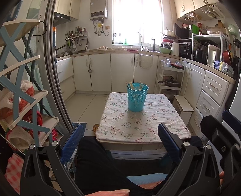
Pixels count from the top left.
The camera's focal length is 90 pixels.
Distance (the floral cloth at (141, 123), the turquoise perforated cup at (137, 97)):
0.151 meters
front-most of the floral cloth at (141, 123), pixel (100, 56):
the floral cloth at (141, 123)
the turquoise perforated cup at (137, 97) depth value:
0.527 meters
